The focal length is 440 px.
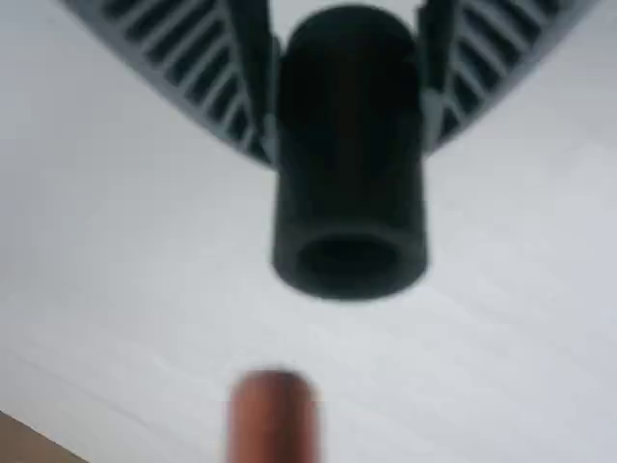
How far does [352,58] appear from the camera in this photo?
87 mm

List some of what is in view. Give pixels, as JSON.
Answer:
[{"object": "black sleeve", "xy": [348, 192]}]

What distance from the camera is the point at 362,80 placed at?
0.281ft

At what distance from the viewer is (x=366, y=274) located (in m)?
0.092

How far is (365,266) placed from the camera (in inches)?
3.64

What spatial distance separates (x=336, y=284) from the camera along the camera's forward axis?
9.2 centimetres

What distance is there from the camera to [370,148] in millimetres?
81
